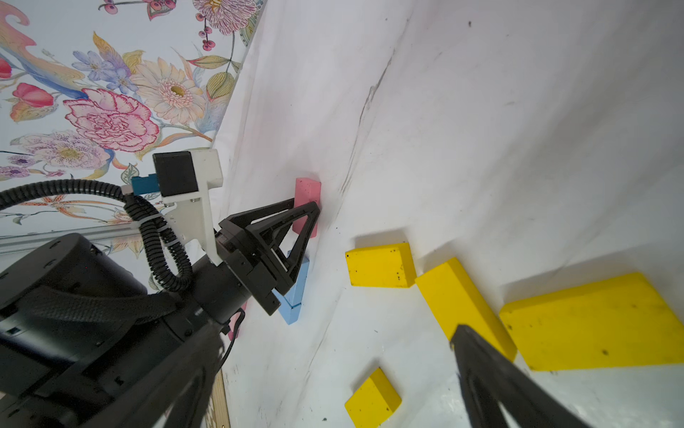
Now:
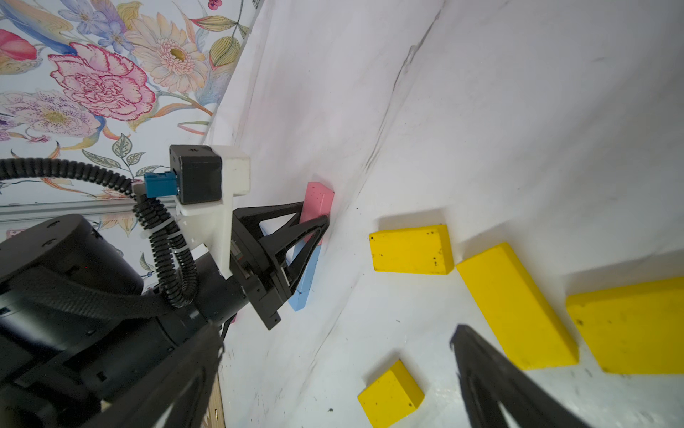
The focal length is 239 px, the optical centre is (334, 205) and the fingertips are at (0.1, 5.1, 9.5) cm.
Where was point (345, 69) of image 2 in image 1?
[320, 103]
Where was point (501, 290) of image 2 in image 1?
[449, 301]
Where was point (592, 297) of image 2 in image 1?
[519, 305]
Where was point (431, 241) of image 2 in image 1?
[394, 258]
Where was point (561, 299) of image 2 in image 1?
[500, 307]
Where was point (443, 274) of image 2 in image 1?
[405, 287]
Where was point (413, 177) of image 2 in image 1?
[379, 200]
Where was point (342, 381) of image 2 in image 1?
[332, 390]
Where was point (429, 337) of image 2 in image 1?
[402, 346]
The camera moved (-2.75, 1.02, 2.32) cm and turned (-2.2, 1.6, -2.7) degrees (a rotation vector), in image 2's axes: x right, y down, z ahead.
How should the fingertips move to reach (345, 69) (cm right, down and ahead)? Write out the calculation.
In image 1: (320, 103)
Lens distortion: small
Corrected for the turn = (320, 103) rotated by (2.2, -1.6, 2.7) degrees = (318, 91)
Disparity in x = 318 − 345 = -27 px
Pixels from centre = 318 − 334 = -16 px
Depth = (focal length × move right − pixels from centre × move ahead) / disparity = (239 × (-2.75) − (-16) × 2.32) / (-27) = (-657.25 − (-37.12)) / (-27) = -620.13 / (-27) = 23.0 cm
Right of the camera ≈ 1.1 cm
Down from the camera ≈ -12.2 cm
Offset = (right, down, depth) − fingertips = (1.1, -12.2, 23.0) − (0.1, 5.1, 9.5) = (1.0, -17.3, 13.5) cm
Is that point where the fingertips would close? no
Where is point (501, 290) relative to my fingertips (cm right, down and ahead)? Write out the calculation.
In image 1: (449, 301)
Lens distortion: small
Corrected for the turn = (449, 301) rotated by (2.2, -1.6, 2.7) degrees = (435, 294)
Disparity in x = 435 − 501 = -66 px
Pixels from centre = 435 − 334 = 101 px
Depth = (focal length × move right − pixels from centre × move ahead) / disparity = (239 × (-2.75) − 101 × 2.32) / (-66) = (-657.25 − 234.32) / (-66) = -891.57 / (-66) = 13.5 cm
Right of the camera ≈ 9.5 cm
Down from the camera ≈ 4.5 cm
Offset = (right, down, depth) − fingertips = (9.5, 4.5, 13.5) − (0.1, 5.1, 9.5) = (9.4, -0.6, 4.0) cm
Is that point where the fingertips would close? no
